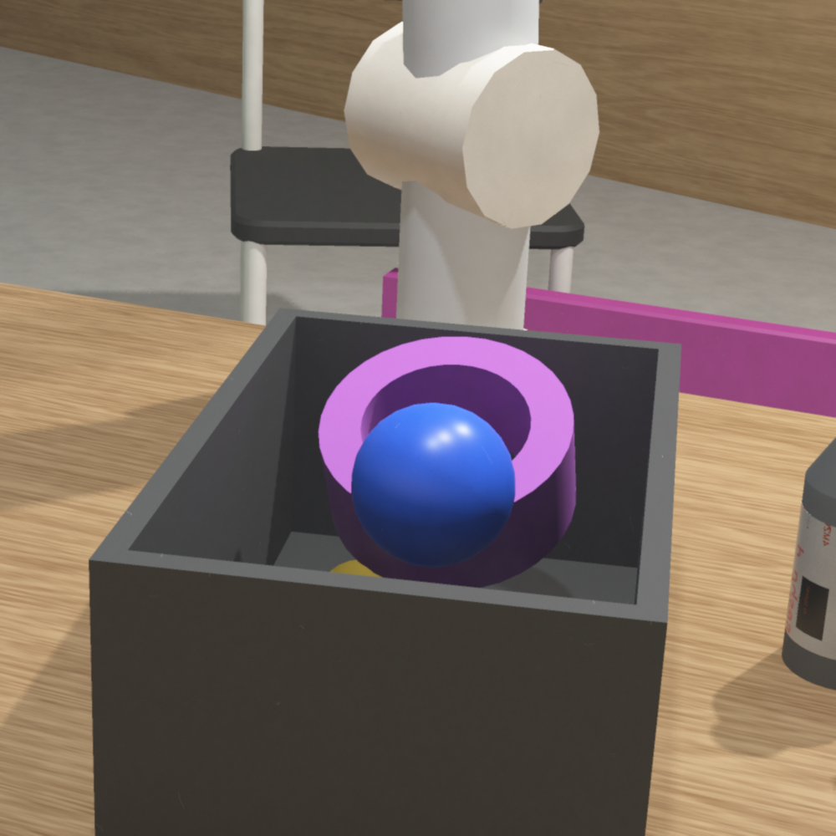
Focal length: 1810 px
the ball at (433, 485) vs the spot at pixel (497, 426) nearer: the ball at (433, 485)
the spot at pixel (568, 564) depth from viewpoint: 91.3 centimetres
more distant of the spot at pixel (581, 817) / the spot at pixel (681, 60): the spot at pixel (681, 60)
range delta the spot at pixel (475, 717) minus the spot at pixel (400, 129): -41.6 centimetres
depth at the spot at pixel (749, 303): 353.8 centimetres
